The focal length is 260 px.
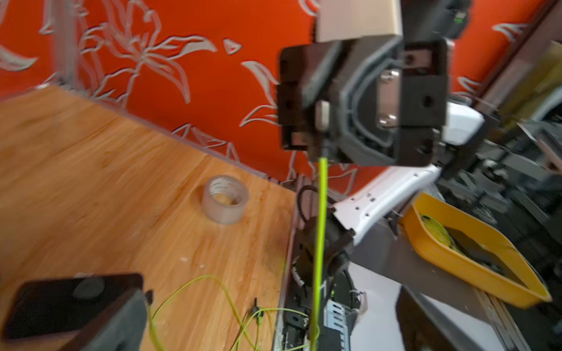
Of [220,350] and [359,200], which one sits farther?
[359,200]

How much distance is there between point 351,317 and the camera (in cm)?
50.8

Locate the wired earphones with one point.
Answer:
(321,210)

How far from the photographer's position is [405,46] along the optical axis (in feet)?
0.55

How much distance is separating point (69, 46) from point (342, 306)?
2.959 ft

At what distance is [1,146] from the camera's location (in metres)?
0.47

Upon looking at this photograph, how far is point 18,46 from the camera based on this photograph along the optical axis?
562 mm

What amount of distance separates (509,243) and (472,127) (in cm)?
66.3

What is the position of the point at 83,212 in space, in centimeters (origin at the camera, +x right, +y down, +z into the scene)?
(-34.6, 5.9, 44.6)

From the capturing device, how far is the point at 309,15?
0.57 meters

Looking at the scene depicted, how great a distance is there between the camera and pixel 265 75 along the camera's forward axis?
0.65 meters

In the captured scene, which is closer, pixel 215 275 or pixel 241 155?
pixel 215 275

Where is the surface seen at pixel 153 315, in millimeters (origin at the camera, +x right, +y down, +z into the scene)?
(-184, 187, 383)

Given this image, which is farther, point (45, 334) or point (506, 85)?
point (506, 85)

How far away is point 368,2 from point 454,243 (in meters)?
0.86

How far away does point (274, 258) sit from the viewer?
541mm

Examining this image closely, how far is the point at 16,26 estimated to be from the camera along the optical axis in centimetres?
54.0

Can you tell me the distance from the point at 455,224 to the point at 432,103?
879 millimetres
